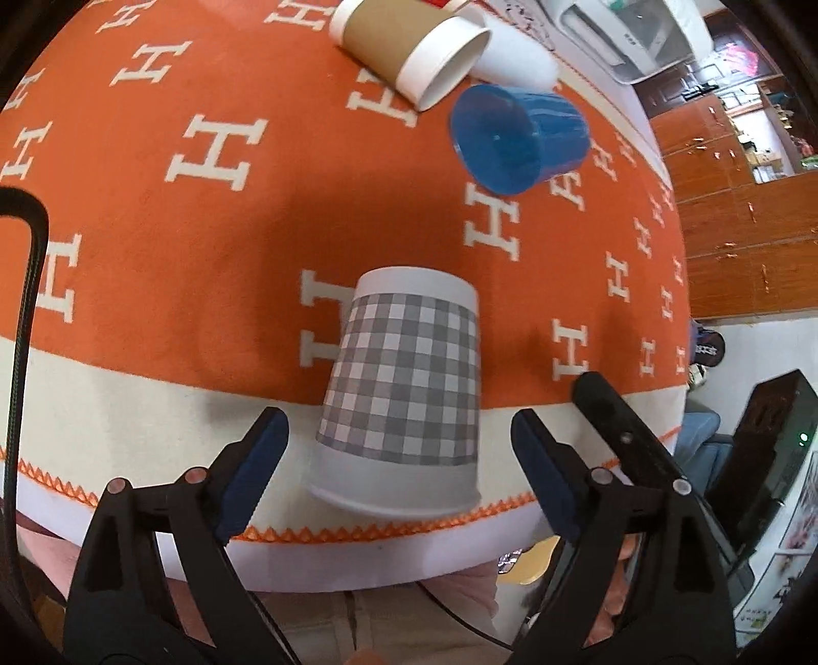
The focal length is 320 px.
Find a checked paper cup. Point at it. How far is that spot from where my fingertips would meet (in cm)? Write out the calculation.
Where the fingertips would meet: pixel (401, 404), depth ≈ 13.1 cm
Checked paper cup: pixel (396, 451), depth ≈ 8.9 cm
Ahead = object depth − fingertip depth = 8.9 − 13.1 = -4.2 cm
Right of the fingertips ≈ -0.1 cm
Down from the fingertips ≈ 0.4 cm
Straight-line distance = √(ahead² + right² + down²) = √((-4.2)² + (-0.1)² + 0.4²) = 4.2 cm
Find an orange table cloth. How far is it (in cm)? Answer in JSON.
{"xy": [220, 169], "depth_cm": 12.7}
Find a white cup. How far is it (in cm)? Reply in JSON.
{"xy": [515, 65], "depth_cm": 17.0}
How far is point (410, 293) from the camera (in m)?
0.111
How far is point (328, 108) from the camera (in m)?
0.152
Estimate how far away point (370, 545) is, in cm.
14.9
